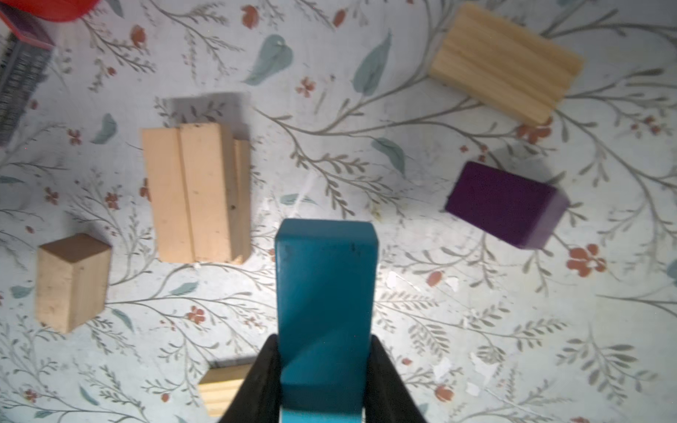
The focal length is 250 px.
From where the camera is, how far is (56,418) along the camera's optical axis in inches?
9.56

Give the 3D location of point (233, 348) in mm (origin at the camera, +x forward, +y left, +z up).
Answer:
(193, 83, -101)

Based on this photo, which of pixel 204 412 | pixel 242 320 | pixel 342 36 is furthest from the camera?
pixel 204 412

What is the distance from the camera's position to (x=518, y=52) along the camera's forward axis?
0.389ft

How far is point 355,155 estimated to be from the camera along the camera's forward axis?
150mm

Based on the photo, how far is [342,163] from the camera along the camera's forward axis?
0.497 ft

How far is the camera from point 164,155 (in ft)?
0.439

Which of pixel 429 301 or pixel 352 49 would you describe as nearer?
pixel 352 49

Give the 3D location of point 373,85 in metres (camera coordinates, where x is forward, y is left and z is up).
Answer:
(0.140, -0.019, 0.067)

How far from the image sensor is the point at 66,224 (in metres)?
0.190

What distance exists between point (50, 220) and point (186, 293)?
13.1cm

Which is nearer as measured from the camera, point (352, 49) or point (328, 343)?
point (328, 343)

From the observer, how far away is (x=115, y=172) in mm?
173

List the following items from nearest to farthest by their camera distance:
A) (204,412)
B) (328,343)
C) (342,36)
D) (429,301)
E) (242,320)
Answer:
(328,343) → (342,36) → (429,301) → (242,320) → (204,412)

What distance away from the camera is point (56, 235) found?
0.636ft

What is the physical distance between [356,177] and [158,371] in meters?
0.232

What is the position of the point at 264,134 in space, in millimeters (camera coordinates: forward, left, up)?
(154, 47, 46)

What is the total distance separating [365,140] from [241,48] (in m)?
0.091

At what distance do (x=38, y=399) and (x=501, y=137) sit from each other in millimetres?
467

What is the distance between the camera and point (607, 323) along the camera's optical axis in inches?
6.00

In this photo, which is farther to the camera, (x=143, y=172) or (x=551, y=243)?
(x=143, y=172)

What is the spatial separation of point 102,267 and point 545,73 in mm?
306
